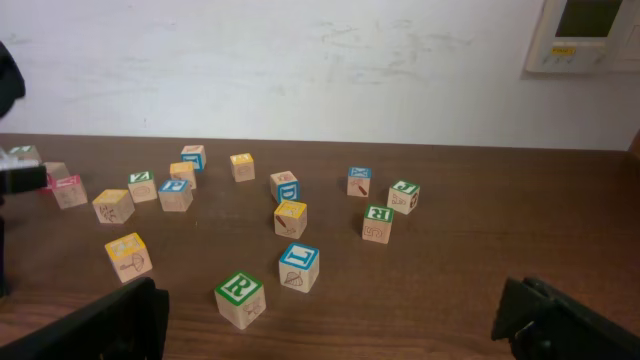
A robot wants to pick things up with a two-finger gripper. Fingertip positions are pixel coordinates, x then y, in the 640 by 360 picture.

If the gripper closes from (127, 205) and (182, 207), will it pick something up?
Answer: No

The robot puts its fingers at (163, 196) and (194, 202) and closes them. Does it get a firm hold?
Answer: Yes

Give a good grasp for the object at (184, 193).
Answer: [[158, 199], [196, 202]]

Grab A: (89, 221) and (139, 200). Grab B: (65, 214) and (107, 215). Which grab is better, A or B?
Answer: A

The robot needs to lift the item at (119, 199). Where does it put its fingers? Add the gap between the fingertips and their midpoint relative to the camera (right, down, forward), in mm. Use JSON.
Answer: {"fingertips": [[93, 221], [139, 202]], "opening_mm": 56, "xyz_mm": [-256, 41, 412]}

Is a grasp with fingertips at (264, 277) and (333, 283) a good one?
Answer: Yes

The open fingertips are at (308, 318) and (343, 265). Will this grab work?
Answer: No

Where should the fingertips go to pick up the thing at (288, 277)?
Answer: [[276, 268], [325, 285]]

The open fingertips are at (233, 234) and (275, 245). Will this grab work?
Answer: No

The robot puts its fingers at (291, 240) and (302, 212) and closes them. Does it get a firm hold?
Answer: Yes

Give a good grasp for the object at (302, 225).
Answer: [[271, 219], [312, 229]]

